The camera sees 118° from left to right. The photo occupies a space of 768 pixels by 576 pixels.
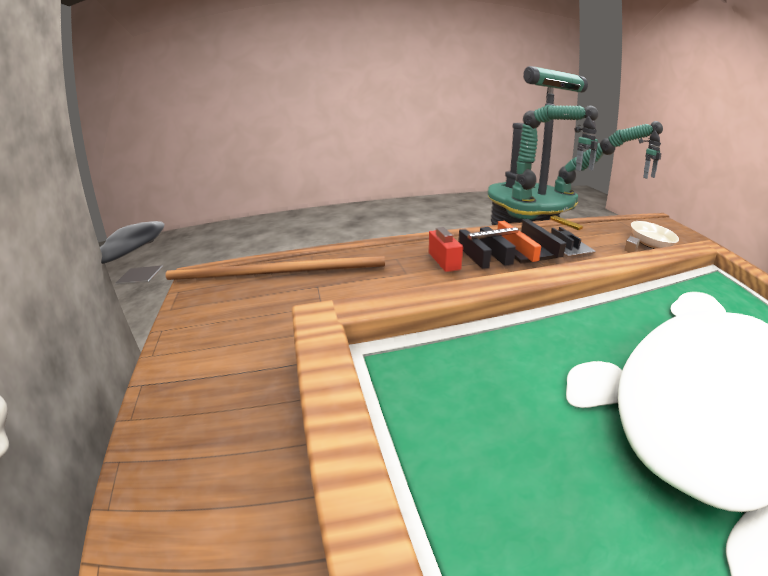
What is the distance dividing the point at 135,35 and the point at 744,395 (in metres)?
5.533

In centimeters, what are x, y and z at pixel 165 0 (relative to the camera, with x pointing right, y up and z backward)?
(-259.7, 341.7, -293.1)

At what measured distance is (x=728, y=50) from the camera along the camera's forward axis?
2.089 meters

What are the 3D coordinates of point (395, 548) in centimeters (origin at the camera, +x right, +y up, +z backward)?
(1.4, -31.8, -37.7)

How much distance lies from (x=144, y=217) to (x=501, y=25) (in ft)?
18.086

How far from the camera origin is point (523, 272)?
3.212ft

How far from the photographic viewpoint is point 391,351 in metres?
0.820

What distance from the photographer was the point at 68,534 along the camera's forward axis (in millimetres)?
733

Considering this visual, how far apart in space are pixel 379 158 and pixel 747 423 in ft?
15.578

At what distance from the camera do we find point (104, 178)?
12.308 feet

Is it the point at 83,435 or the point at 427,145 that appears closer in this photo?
the point at 83,435

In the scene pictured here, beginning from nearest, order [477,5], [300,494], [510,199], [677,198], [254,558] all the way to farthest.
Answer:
[254,558]
[300,494]
[510,199]
[677,198]
[477,5]

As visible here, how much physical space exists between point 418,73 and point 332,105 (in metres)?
1.191

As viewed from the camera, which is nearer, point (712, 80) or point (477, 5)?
point (712, 80)

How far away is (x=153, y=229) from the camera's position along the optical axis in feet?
5.138

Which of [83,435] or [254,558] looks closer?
[254,558]

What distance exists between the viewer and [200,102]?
146.48 inches

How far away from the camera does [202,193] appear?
4.273m

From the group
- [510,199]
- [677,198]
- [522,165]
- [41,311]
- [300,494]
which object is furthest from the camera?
[677,198]

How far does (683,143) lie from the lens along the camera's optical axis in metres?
3.126

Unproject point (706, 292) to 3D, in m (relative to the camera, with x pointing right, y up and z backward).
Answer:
(1.140, -0.016, -0.966)

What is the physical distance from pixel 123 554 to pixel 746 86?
5100mm

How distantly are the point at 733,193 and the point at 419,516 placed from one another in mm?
4457
